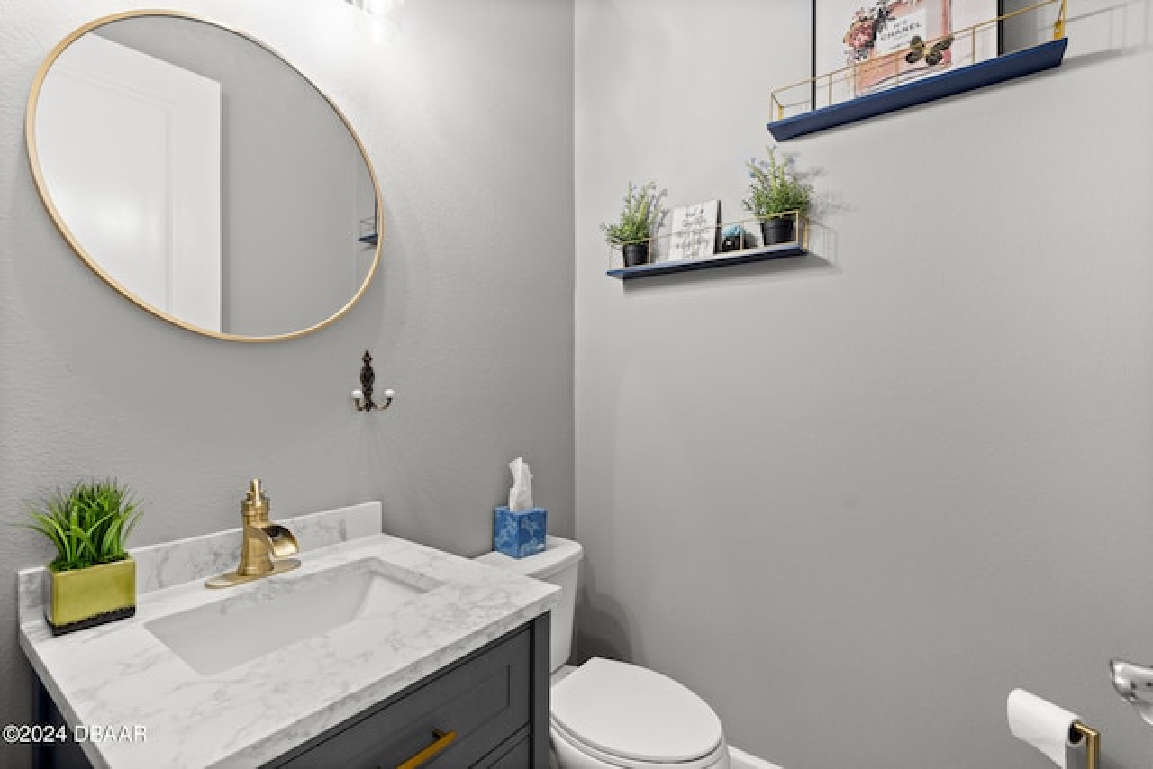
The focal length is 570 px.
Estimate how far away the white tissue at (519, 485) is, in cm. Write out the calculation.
Edges: (519, 457), (521, 511)
Actual size ≈ 16.3 cm
Size in pixels = √((521 − 519)² + (511 − 457)²) = 54 px
Depth = focal length × actual size ÷ size in pixels = 570 × 16.3 ÷ 54 = 172.1 cm
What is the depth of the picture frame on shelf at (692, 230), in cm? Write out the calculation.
Edges: (693, 204), (693, 259)
Actual size ≈ 16.9 cm
Size in pixels = 259 − 204 = 55 px
Depth = focal length × actual size ÷ size in pixels = 570 × 16.9 ÷ 55 = 175.1 cm
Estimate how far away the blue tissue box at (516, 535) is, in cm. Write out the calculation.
Edges: (492, 532), (547, 532)
Actual size ≈ 16.0 cm
Size in pixels = 547 − 492 = 55 px
Depth = focal length × actual size ÷ size in pixels = 570 × 16.0 ÷ 55 = 165.8 cm
